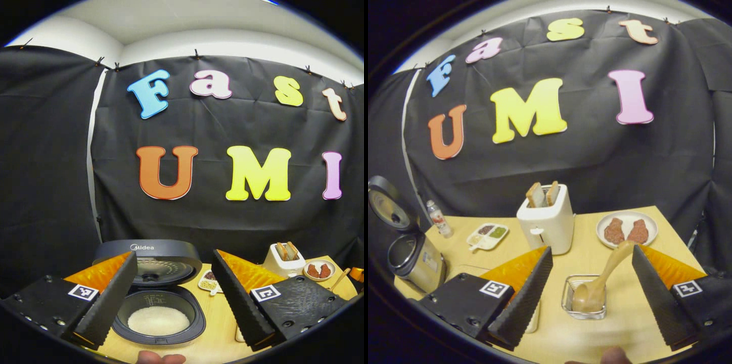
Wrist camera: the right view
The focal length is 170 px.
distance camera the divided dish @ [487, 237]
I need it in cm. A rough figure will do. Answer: approx. 59 centimetres
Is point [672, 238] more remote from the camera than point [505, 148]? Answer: no
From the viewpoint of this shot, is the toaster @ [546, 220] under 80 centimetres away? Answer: yes
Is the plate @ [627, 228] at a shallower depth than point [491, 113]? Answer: yes
